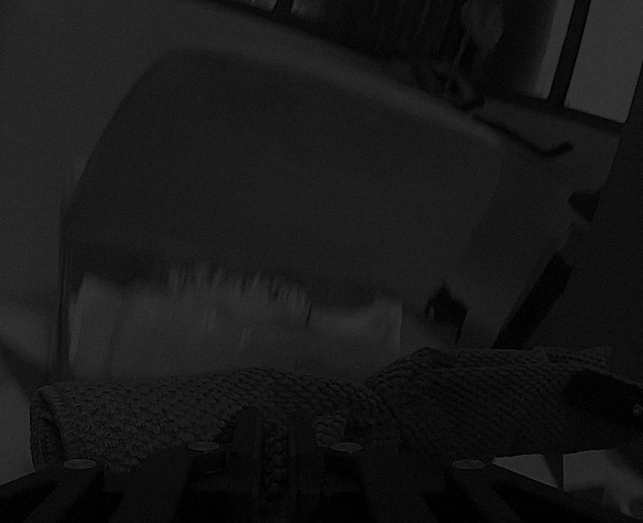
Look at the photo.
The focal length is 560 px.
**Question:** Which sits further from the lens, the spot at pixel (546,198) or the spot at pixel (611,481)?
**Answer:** The spot at pixel (546,198).

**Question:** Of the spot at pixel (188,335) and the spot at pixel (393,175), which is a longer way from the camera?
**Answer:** The spot at pixel (393,175).

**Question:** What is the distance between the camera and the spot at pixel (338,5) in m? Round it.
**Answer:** 1.95 meters.

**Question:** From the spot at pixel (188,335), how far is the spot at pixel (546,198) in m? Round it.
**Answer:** 1.51 meters.

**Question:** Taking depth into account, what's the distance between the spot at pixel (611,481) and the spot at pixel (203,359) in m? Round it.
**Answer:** 0.54 meters.

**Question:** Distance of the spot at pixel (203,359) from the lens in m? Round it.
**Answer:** 0.29 meters.

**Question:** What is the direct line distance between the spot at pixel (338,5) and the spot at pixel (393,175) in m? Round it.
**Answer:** 1.64 meters.

